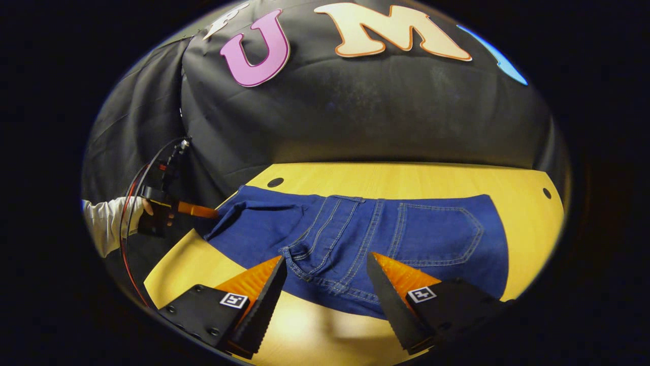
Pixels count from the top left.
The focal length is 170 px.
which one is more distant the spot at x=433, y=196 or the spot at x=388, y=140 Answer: spot at x=388, y=140
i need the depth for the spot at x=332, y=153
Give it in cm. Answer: 49.7
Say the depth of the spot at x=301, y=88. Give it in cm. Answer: 36.7
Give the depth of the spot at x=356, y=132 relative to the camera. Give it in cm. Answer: 41.3
